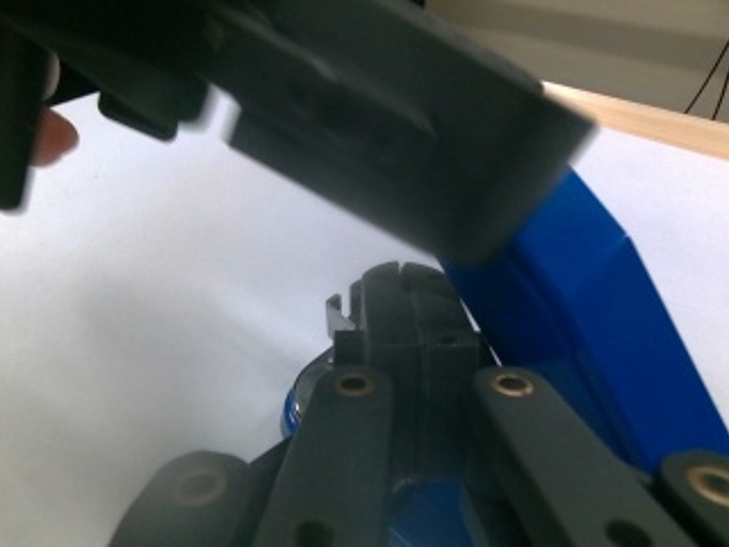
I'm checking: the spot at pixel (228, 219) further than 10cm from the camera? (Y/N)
Y
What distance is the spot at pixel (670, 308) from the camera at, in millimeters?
184mm
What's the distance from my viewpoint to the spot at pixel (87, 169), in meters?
0.283m
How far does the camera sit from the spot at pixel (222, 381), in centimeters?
16.7cm
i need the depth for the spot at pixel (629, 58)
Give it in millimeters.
1154mm
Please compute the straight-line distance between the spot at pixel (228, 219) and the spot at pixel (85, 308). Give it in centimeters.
7.5cm
